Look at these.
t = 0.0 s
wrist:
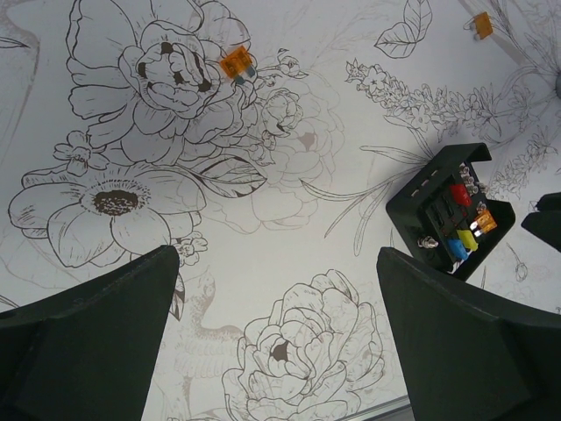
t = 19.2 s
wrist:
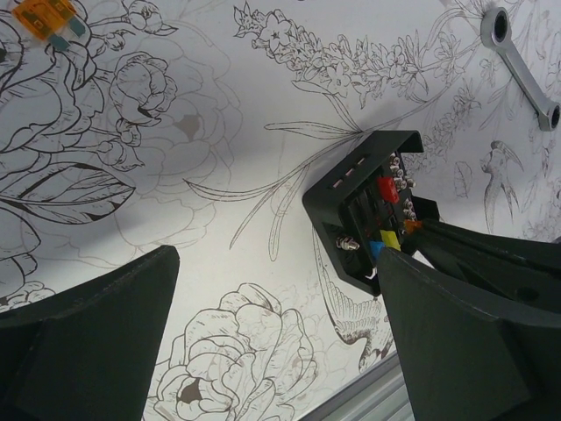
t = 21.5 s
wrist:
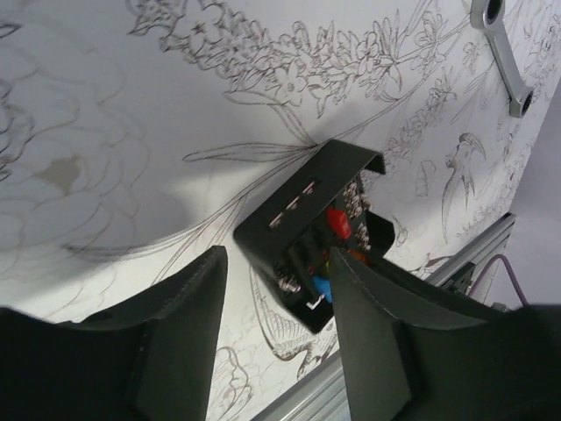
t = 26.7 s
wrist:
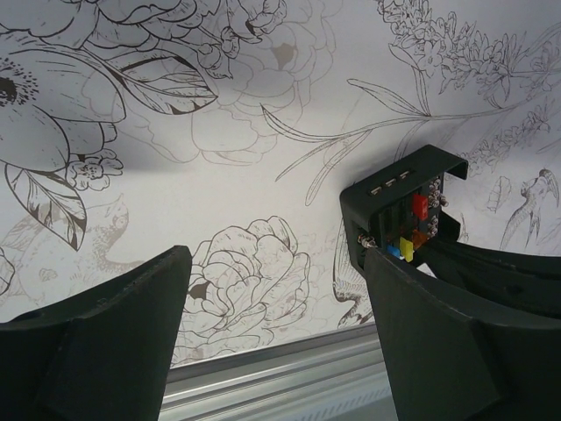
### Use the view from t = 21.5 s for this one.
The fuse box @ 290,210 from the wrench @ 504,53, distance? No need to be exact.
29 centimetres

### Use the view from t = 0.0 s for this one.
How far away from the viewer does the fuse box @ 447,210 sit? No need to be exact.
27 centimetres

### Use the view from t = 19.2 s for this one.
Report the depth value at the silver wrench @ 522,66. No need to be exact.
36 centimetres

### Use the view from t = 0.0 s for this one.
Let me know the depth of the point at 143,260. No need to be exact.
12 centimetres

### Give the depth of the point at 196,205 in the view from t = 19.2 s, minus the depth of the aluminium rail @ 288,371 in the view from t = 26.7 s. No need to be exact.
-15 centimetres

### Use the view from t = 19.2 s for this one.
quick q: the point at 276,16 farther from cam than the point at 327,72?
No

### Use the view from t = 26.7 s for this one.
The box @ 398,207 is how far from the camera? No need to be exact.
24 centimetres

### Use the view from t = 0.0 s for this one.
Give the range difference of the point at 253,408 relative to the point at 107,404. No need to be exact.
16 centimetres

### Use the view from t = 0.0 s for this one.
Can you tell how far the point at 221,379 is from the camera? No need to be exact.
24 centimetres

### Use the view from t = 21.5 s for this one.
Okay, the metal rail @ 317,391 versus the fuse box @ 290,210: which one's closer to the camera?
The fuse box

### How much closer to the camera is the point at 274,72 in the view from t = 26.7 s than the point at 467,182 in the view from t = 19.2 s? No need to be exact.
18 centimetres

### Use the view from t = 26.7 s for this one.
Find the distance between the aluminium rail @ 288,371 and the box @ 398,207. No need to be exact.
20 centimetres

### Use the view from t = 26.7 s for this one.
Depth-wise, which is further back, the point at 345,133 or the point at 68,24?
The point at 345,133

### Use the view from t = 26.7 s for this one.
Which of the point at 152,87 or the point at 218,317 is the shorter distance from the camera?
The point at 152,87

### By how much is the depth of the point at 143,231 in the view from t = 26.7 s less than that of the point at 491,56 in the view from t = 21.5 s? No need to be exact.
12 centimetres

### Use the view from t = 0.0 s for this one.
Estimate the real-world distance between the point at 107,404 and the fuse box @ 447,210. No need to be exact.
26 centimetres

